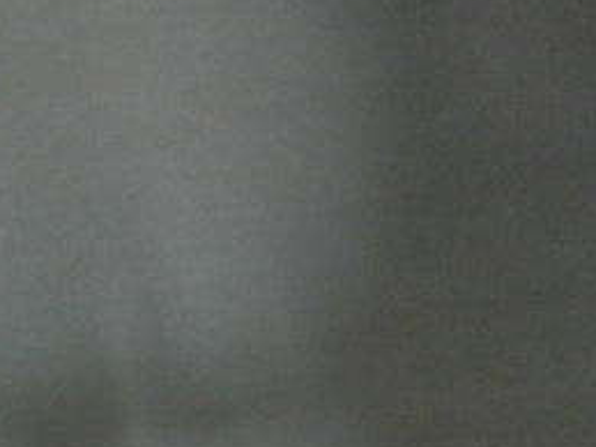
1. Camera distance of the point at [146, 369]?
about 189 millimetres
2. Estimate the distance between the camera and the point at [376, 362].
about 189 millimetres
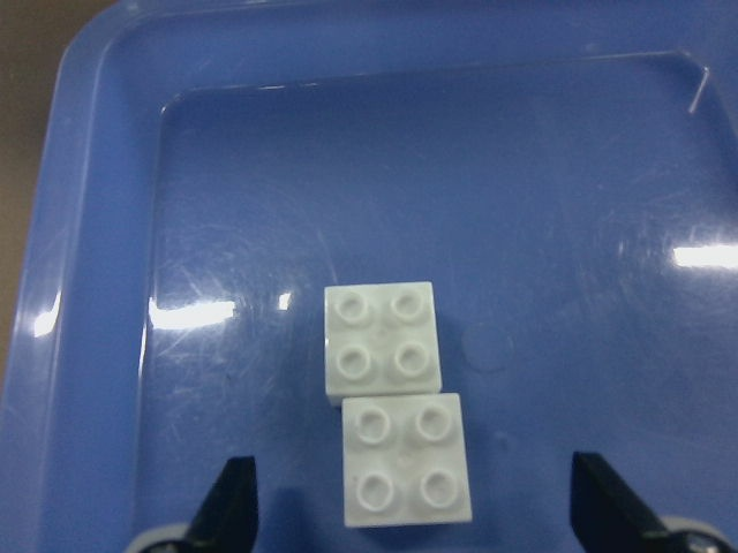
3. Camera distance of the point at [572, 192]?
about 192 millimetres
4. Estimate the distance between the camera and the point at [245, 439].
about 160 millimetres
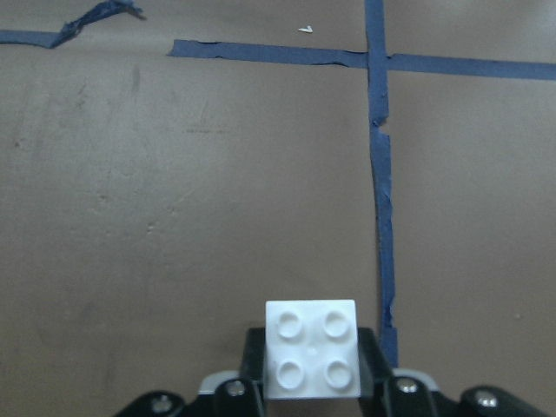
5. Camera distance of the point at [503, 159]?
about 195 millimetres
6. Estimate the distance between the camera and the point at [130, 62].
about 201 millimetres
